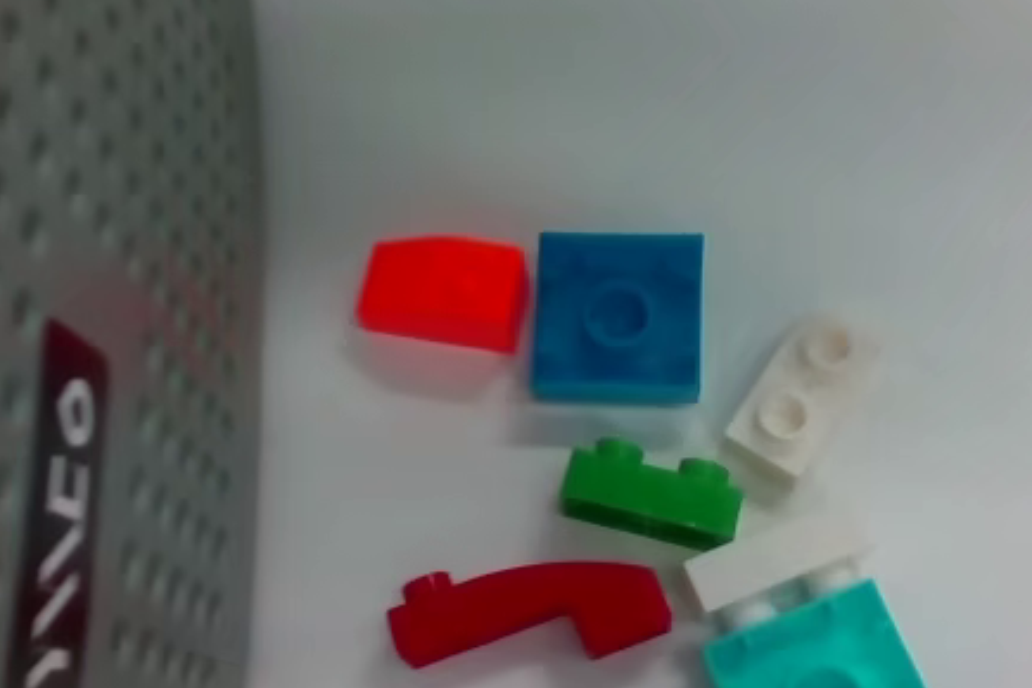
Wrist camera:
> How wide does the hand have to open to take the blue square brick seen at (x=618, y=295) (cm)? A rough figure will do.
Roughly 3 cm.
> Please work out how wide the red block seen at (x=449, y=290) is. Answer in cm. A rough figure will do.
Roughly 2 cm.
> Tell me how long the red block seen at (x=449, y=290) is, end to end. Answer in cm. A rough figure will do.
Roughly 3 cm.
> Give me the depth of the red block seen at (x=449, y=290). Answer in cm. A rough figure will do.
Roughly 27 cm.
